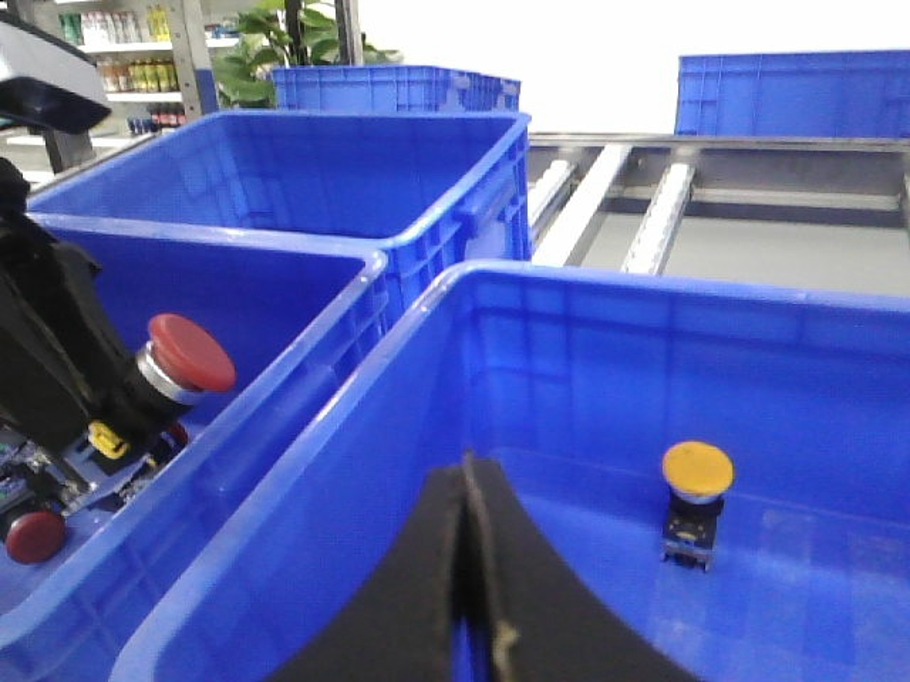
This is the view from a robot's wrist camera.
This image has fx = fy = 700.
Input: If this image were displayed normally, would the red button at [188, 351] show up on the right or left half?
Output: left
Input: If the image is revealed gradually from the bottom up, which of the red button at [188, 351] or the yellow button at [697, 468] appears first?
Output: the yellow button
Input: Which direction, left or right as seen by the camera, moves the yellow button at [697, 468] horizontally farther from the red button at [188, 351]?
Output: right
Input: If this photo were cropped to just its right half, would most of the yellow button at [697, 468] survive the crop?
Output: yes
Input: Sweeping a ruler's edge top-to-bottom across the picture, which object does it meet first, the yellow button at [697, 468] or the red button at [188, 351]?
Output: the red button
